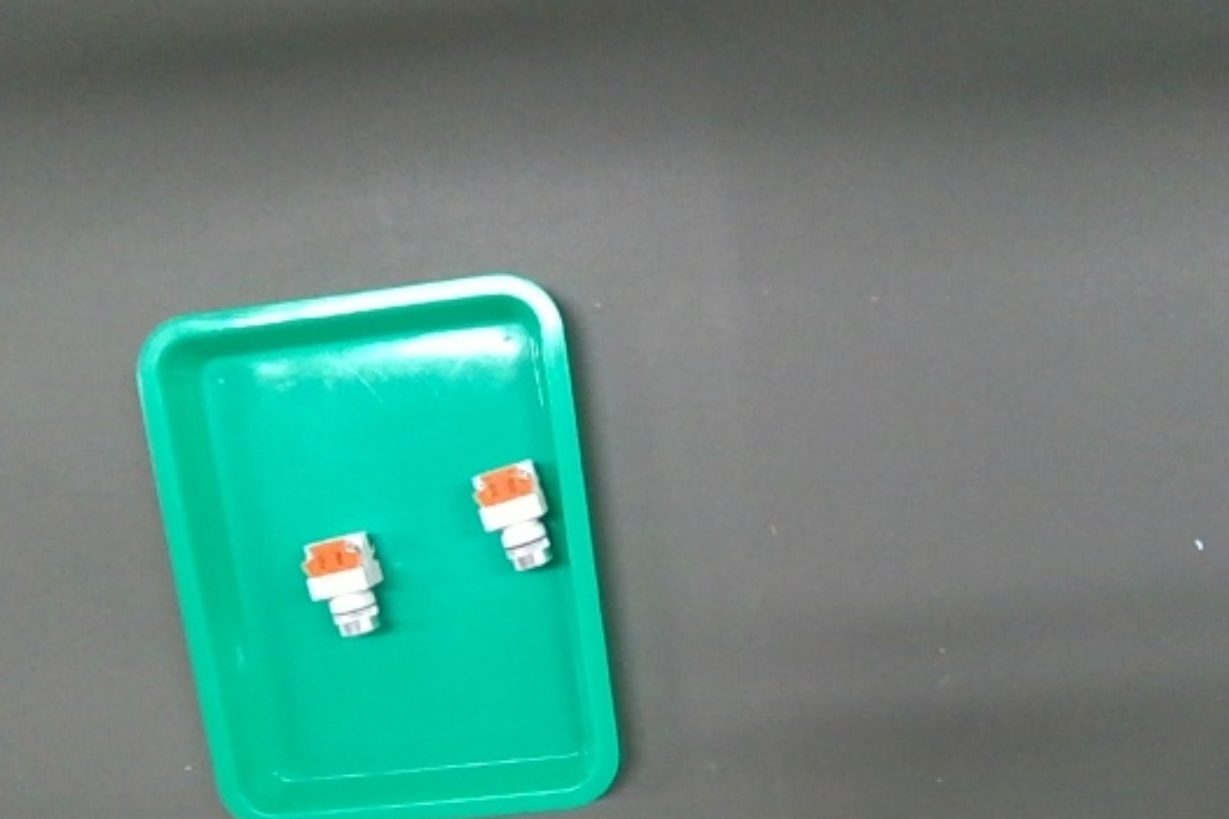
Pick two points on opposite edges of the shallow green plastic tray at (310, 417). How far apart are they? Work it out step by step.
True size ≈ 26.1 cm
Edges: (179, 586), (588, 533)
Apparent size = √((588 - 179)² + (586 - 533)²) = 412 px
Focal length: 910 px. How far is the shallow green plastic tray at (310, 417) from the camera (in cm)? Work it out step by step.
Depth = focal length · true size / apparent size = 910 · 26.1 / 412 = 57.6 cm
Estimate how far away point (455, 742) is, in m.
0.60
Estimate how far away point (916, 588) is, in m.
0.57
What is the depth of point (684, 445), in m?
0.57
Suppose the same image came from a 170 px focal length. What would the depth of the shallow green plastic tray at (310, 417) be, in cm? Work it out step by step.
Depth = focal length · true size / apparent size = 170 · 26.1 / 412 = 10.8 cm
